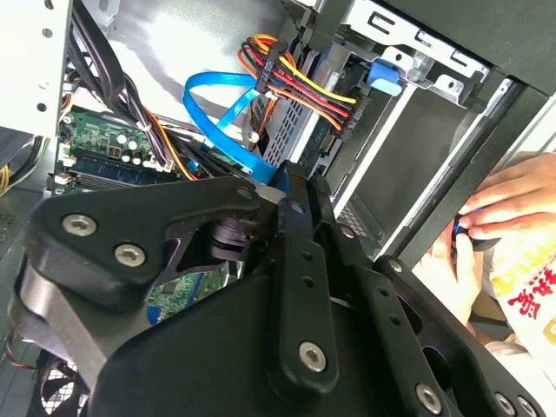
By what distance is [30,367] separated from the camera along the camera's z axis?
31.8cm

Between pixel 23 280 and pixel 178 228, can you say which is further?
pixel 178 228

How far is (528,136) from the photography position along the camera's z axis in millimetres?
412

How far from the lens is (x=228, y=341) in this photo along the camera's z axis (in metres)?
0.07

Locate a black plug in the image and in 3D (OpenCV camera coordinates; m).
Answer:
(350, 113), at (0.037, -0.047, 0.171)

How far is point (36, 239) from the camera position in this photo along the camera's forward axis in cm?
6.3

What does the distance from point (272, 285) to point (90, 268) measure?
40 mm

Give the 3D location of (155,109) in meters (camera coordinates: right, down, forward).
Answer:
(-0.108, -0.087, 0.308)

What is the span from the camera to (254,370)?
0.06 meters

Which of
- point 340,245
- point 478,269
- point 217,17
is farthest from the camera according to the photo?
point 478,269

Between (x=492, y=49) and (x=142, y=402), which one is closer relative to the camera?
(x=142, y=402)

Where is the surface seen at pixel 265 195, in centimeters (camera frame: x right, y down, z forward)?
(-0.4, -0.4, 12.4)

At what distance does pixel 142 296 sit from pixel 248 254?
4.7 centimetres

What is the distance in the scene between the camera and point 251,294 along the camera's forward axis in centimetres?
8.1

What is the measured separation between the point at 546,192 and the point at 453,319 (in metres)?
0.38

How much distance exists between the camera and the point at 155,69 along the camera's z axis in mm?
289

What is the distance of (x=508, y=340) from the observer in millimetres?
729

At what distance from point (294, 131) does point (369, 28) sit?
0.241ft
